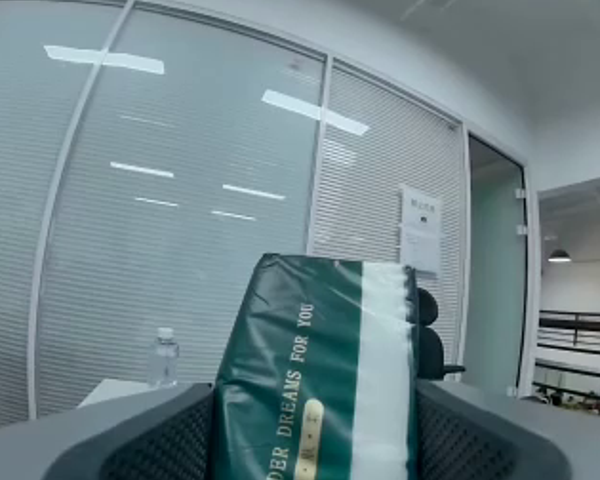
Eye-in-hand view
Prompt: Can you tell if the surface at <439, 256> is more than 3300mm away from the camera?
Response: No.

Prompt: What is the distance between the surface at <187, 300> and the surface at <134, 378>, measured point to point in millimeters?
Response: About 378mm.

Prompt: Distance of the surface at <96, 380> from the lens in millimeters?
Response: About 909mm.

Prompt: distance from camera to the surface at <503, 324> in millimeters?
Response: About 2022mm.

